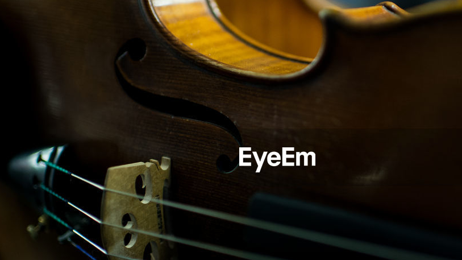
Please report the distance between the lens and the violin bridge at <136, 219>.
0.218 m, roughly.
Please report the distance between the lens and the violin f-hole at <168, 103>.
0.227 m, roughly.
